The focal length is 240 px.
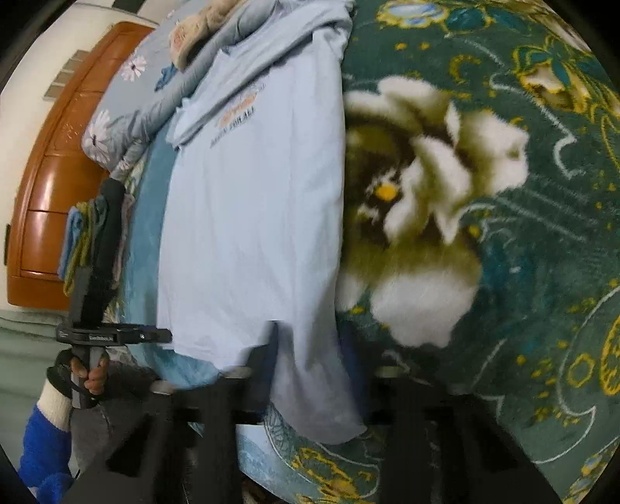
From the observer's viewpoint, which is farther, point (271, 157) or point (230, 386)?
point (271, 157)

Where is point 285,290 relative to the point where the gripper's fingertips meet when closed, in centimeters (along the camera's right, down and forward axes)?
(-1.7, -2.1, 2.5)

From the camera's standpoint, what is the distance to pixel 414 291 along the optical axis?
0.115 m

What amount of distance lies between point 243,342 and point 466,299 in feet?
0.523

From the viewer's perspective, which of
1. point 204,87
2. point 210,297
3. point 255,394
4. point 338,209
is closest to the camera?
point 255,394

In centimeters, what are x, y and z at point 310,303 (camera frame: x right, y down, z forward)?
(0.1, 2.0, 12.8)

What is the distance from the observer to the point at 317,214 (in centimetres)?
13.3

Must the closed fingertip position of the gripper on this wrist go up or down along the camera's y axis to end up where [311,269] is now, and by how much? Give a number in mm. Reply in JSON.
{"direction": "up", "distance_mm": 35}

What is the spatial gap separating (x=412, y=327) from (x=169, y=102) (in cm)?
67.3

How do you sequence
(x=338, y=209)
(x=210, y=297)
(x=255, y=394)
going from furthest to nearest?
(x=210, y=297)
(x=338, y=209)
(x=255, y=394)

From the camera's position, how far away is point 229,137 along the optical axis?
0.228m

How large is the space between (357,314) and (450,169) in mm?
98

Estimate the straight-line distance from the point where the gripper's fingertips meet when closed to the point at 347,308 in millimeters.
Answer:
25

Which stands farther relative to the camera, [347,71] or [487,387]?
[347,71]

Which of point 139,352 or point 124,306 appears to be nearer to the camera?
point 139,352

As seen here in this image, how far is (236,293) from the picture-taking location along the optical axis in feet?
0.623

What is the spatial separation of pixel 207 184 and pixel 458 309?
0.864ft

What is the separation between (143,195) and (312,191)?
22.48 inches

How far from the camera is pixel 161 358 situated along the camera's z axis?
0.314 metres

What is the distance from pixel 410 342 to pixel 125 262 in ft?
2.348

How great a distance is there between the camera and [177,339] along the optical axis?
0.253 metres

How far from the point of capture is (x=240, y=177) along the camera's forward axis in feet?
0.664

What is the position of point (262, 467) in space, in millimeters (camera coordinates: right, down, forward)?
(-49, 211, 179)

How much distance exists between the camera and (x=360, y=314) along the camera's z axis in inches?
5.20

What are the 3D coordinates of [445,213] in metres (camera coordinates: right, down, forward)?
(0.070, -0.027, 0.107)

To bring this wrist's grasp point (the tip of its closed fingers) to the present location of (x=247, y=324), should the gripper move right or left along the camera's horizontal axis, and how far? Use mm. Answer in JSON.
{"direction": "left", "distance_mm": 50}

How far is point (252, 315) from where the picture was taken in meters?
0.175
